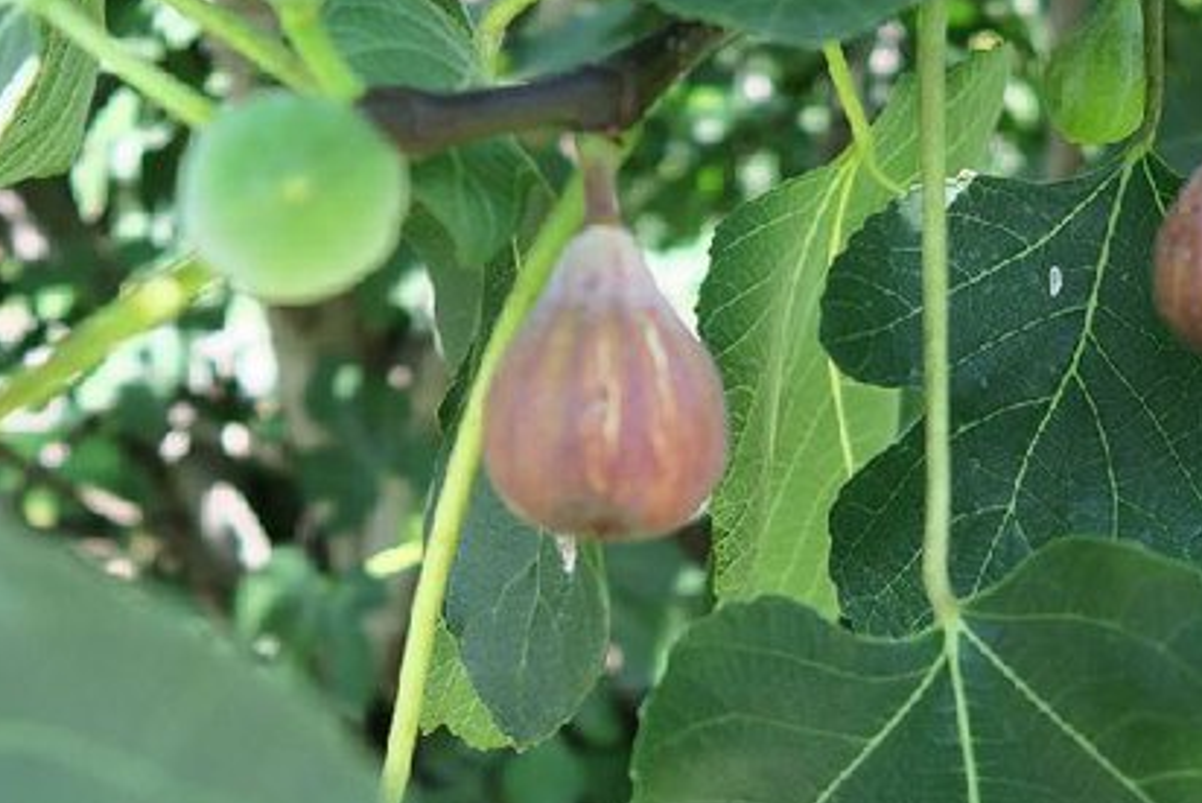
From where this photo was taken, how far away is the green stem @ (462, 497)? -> Roughly 54.2 cm.
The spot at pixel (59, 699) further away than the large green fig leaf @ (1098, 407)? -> No.
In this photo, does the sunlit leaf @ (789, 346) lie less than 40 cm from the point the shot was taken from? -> No.
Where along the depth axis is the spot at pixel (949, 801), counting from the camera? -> It's roughly 54.6 cm from the lens.
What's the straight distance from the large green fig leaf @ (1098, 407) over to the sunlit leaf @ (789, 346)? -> Roughly 9.2 cm.
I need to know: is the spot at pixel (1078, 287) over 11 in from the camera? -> Yes.
